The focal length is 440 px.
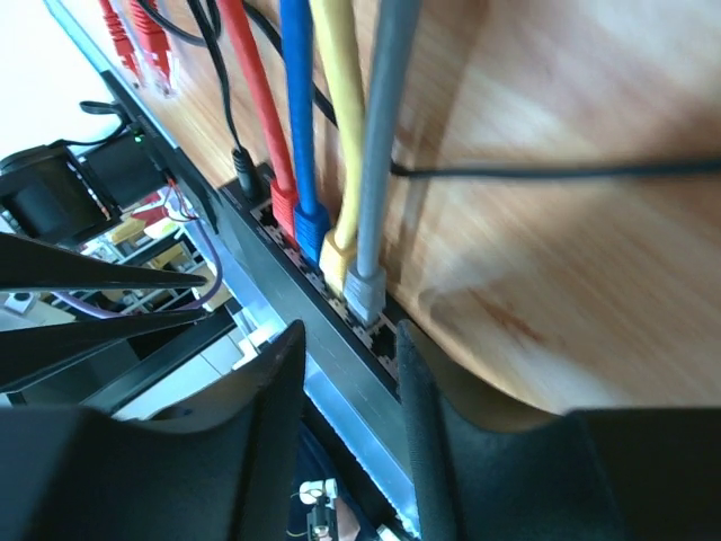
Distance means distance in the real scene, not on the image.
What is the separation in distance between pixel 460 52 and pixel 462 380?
63 millimetres

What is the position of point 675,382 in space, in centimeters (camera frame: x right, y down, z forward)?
(5.7, 2.0, 7.7)

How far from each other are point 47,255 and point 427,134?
0.118 metres

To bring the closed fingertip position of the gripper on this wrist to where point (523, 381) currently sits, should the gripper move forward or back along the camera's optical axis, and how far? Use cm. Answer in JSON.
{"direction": "back", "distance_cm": 2.6}

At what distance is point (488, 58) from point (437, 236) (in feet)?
0.171

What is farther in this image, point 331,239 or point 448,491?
point 331,239

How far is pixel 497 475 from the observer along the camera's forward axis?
53mm

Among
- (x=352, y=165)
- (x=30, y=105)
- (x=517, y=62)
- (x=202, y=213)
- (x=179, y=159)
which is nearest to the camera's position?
(x=517, y=62)

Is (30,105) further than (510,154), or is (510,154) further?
(30,105)

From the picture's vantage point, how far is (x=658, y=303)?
0.070 m

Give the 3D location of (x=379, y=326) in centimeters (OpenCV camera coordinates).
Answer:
(0.9, 2.1, 16.0)

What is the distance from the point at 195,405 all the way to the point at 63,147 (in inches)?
16.55

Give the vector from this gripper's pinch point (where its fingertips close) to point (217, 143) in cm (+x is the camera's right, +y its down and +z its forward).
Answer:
(-8.0, -9.4, 10.7)

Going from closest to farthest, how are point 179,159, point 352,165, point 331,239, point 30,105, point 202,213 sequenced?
point 352,165, point 331,239, point 179,159, point 202,213, point 30,105

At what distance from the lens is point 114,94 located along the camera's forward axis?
44.5cm

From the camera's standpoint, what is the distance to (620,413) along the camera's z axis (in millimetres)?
34

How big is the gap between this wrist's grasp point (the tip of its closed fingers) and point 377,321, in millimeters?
15

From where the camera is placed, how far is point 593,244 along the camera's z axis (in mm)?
74

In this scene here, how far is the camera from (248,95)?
0.167 m

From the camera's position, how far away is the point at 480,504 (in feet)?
0.199

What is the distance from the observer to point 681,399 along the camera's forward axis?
0.078 meters

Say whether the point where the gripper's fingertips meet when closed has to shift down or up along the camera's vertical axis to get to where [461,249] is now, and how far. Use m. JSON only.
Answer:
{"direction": "up", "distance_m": 0.025}

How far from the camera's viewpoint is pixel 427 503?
92mm

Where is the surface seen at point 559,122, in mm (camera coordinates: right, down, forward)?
(31, -22, 65)

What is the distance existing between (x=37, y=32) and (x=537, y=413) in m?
0.742

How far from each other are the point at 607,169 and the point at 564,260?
0.023 meters

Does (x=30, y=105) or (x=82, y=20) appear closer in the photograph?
(x=82, y=20)
